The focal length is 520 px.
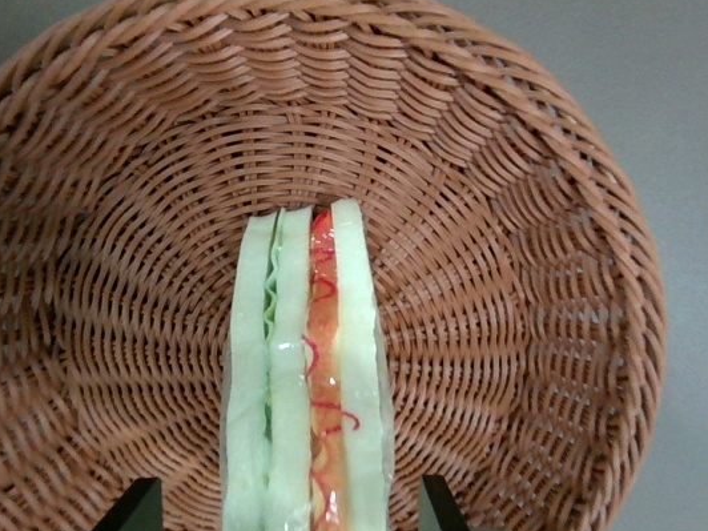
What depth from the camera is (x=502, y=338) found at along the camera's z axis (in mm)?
232

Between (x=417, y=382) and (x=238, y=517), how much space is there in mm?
109

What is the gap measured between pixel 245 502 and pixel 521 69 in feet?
0.53

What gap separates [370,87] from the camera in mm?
198

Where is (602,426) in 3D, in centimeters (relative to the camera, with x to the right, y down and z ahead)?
(10.1, 6.5, 20.5)

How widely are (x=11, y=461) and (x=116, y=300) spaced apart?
0.08 meters

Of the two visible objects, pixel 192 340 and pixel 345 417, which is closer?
pixel 345 417

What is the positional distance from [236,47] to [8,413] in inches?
7.04

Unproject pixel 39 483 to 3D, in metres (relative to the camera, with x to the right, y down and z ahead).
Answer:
(-0.138, 0.096, 0.223)

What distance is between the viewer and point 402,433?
0.782 ft

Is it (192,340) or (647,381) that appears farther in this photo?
(192,340)

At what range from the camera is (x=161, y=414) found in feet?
0.78

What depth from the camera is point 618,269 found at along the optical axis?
187 millimetres

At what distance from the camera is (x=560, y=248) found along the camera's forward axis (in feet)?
0.67

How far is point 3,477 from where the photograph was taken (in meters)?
0.21

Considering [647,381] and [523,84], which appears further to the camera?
[647,381]

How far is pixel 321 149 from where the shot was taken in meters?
0.22
